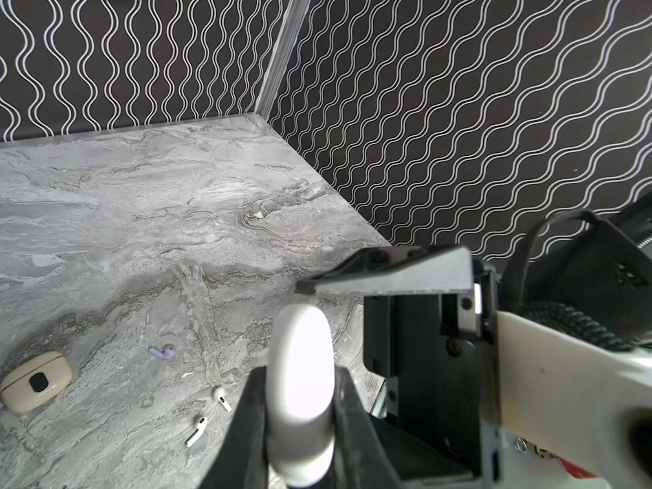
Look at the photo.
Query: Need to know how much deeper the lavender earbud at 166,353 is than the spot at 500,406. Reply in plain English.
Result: 216mm farther.
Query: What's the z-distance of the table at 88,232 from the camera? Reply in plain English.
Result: Around 399mm.
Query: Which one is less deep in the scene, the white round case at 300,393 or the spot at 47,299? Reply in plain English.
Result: Looks like the white round case at 300,393.
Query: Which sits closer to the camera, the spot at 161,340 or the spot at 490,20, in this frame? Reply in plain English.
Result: Should be the spot at 161,340.
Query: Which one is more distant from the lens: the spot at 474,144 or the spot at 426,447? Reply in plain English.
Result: Probably the spot at 474,144.
